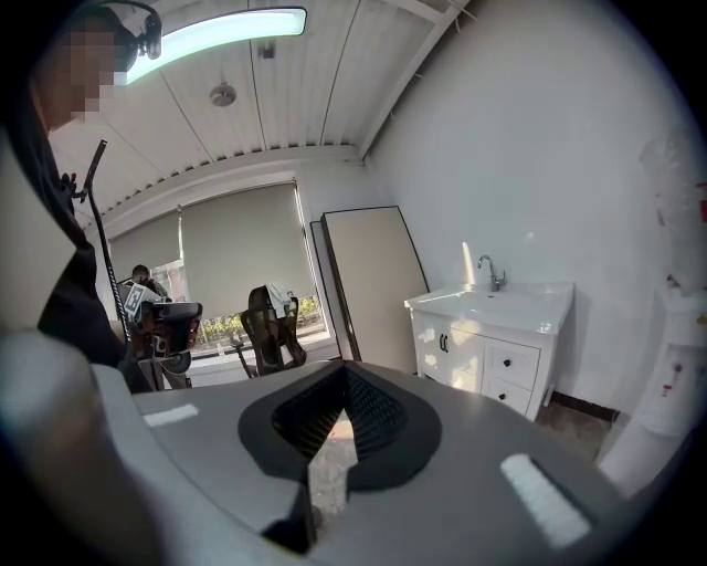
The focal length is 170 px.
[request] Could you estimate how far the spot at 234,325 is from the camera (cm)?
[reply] Depth: 197.3 centimeters.
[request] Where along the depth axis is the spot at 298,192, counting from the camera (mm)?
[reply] It's roughly 2047 millimeters from the lens.
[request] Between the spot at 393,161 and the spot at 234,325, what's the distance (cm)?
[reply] I'd say 294.6 centimeters.
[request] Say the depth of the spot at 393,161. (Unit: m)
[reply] Close to 1.733 meters.
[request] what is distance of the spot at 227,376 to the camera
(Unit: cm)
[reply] About 165.9 centimeters from the camera.
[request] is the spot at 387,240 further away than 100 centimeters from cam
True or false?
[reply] true
